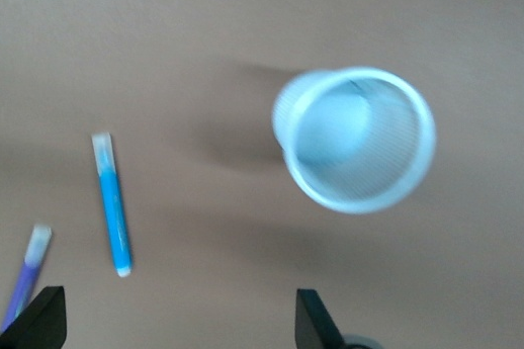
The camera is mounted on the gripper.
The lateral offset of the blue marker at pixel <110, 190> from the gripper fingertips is 7.6 centimetres left.
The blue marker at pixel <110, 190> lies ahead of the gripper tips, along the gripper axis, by 18.6 centimetres.
